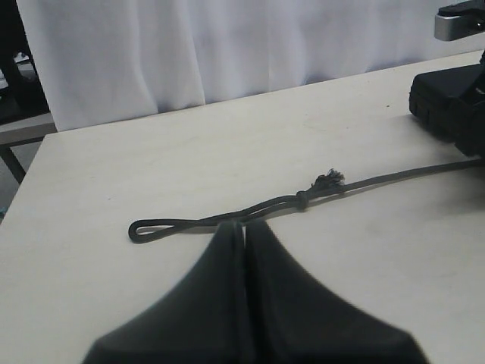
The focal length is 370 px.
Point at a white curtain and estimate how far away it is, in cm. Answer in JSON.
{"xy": [228, 46], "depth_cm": 64.9}
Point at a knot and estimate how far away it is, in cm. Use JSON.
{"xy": [301, 199], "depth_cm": 41.2}
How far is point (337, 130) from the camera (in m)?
0.549
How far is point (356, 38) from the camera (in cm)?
69.6
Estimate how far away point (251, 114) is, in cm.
63.1
